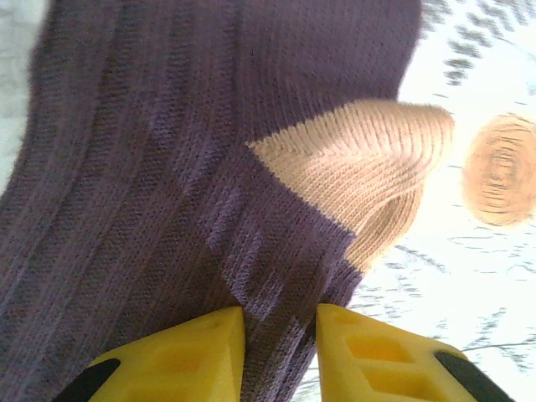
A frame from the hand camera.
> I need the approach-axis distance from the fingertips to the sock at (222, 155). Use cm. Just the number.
0.6
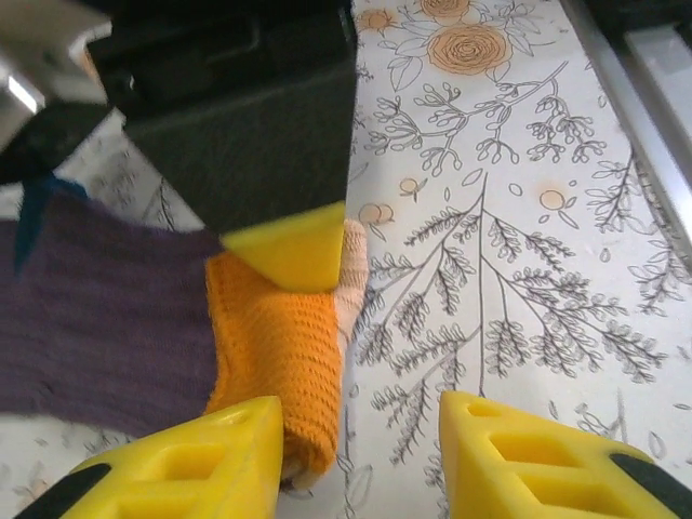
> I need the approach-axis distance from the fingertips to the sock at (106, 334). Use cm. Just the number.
5.7
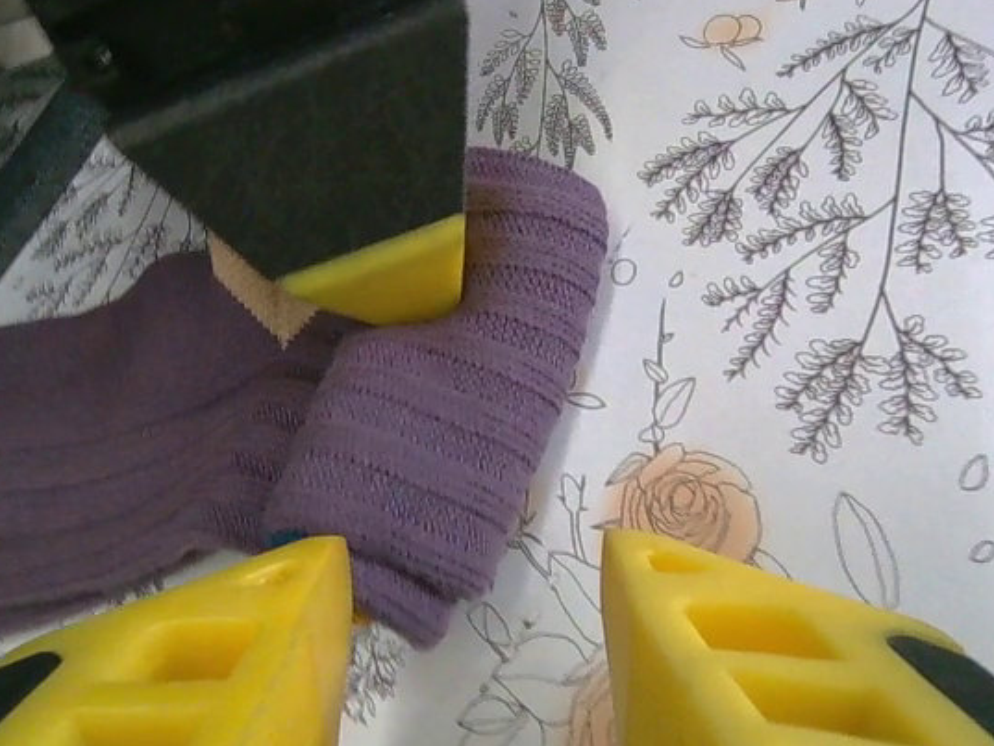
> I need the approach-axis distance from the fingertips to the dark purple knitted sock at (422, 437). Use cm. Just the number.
3.3
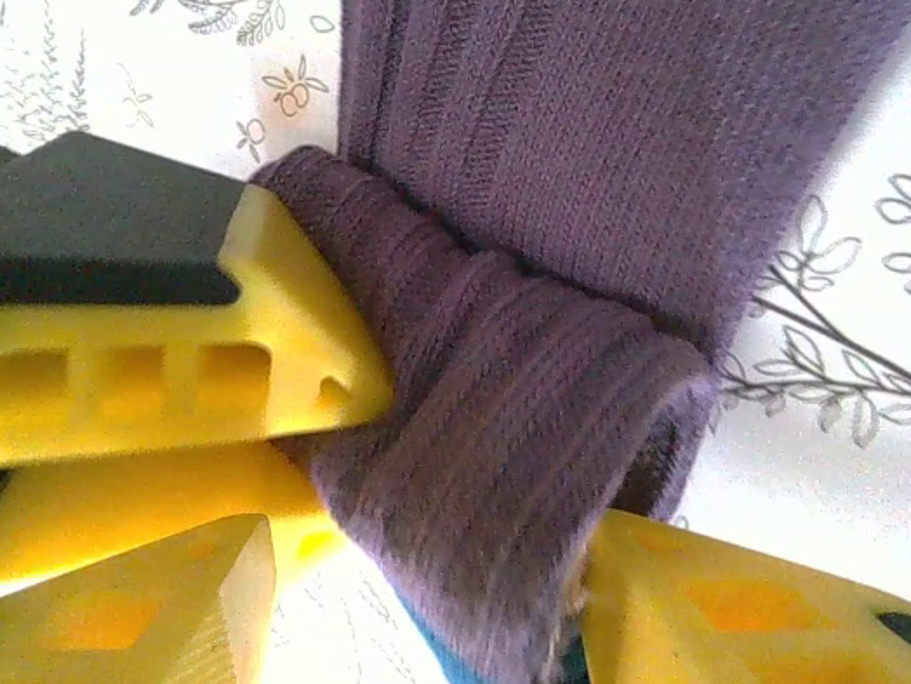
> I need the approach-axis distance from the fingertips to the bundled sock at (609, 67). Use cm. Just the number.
3.2
